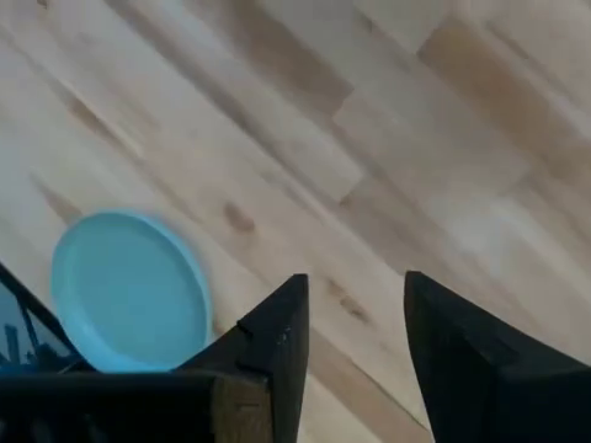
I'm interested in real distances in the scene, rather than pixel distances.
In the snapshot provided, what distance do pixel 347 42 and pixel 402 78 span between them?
0.163 feet

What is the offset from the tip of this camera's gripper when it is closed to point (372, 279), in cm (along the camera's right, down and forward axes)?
(4.8, 3.1, 22.8)

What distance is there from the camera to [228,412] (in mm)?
41

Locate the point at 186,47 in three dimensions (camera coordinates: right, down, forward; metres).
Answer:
(-0.092, -0.148, 0.344)

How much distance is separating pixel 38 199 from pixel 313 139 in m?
0.31

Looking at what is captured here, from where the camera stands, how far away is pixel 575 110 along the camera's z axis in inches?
10.26

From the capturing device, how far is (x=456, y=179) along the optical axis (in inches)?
11.66

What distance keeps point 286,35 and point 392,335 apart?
0.26 m

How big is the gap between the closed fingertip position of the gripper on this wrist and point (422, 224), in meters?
0.22

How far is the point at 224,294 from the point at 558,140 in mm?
306

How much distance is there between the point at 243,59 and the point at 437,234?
0.21m

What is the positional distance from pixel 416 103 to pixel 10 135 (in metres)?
0.41

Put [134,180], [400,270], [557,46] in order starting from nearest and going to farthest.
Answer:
[557,46] → [400,270] → [134,180]

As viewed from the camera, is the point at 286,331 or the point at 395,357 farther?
the point at 395,357

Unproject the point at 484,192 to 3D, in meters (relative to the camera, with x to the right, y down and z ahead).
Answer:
(0.142, -0.022, 0.291)

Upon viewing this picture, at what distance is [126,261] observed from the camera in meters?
0.42

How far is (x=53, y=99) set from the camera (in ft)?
1.32

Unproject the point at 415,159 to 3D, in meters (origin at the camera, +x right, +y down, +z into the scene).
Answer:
(0.093, -0.048, 0.303)

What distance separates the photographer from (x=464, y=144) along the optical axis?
0.29m

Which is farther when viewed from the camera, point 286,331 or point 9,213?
point 9,213

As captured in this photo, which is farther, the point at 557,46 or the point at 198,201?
the point at 198,201

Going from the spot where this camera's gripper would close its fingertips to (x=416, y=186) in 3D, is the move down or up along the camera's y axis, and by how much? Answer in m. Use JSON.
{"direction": "up", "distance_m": 0.046}

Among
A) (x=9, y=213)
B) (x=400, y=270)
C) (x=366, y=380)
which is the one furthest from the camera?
(x=9, y=213)

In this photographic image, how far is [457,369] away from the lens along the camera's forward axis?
71 millimetres

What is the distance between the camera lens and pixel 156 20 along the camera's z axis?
34.8cm

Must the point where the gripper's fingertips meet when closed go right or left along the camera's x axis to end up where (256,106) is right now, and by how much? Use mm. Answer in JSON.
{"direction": "left", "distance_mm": 49}

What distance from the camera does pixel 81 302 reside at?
1.460 feet
